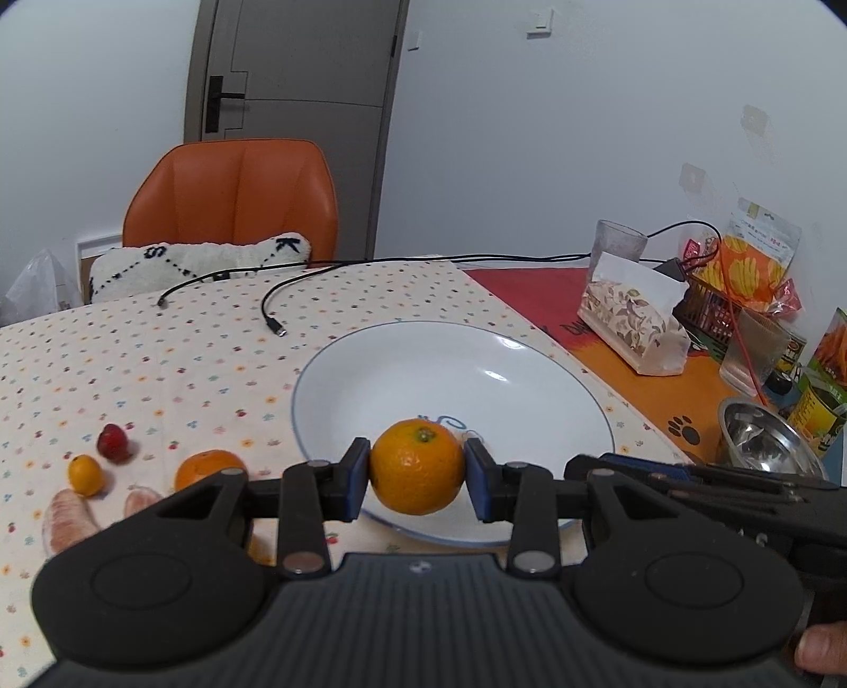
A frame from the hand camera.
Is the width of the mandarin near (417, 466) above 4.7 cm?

no

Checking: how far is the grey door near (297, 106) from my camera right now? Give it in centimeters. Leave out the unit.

132.1

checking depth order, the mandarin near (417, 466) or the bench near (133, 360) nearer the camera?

mandarin

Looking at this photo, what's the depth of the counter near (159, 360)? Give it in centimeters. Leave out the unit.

28.8

